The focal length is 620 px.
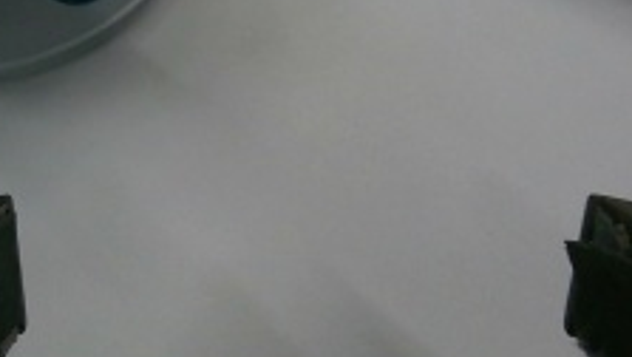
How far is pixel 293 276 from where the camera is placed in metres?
0.145

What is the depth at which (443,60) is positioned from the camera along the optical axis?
0.604ft

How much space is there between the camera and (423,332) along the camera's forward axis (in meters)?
0.142

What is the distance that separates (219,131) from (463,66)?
0.073 meters

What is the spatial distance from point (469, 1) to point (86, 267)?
0.139 meters

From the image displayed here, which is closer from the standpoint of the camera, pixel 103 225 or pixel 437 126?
pixel 103 225

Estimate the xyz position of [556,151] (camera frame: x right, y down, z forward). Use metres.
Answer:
(0.063, -0.007, 0.171)

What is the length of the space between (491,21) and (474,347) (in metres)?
0.101

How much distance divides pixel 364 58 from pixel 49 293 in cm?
10.7

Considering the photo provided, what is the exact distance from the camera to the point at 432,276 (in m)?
0.149

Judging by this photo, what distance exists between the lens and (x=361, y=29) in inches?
7.38

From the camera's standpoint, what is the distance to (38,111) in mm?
161

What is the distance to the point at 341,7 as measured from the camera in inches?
7.55

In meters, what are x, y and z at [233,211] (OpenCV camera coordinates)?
(-0.021, 0.008, 0.152)

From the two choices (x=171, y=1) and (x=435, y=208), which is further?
(x=171, y=1)

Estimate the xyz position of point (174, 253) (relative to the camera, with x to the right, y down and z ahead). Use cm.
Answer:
(-3.4, 1.8, 14.5)

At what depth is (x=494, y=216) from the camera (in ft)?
0.521

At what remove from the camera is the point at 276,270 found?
0.145m

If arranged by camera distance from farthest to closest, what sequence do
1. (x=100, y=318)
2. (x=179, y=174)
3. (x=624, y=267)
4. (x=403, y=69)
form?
(x=403, y=69) → (x=179, y=174) → (x=100, y=318) → (x=624, y=267)

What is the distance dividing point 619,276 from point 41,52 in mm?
155

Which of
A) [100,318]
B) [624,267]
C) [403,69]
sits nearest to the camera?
[624,267]

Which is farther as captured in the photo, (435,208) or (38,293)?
(435,208)

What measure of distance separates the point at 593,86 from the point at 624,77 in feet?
0.033
